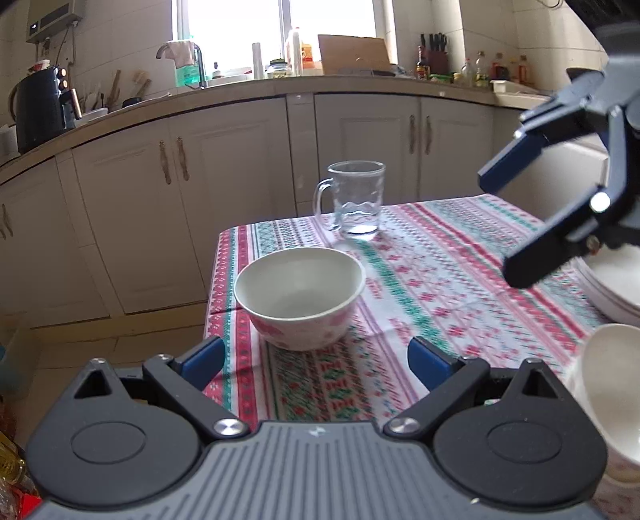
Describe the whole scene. A table covered with a red, white and green patterned cloth holds a white and pink bowl, a clear glass mug, and more dishes at the right edge. Gripper jaws with blue tips reach in from the bottom, and another dark robotic gripper is visible at the upper right. Behind the table are pale kitchen cabinets and a counter with a kettle, a faucet, a cutting board and various bottles beneath a bright window.
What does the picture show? A robot gripper's view of a kitchen table with a patterned cloth, holding a bowl, a glass mug and some stacked dishes.
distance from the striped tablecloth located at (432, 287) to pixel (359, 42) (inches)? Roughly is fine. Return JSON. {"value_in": 54}
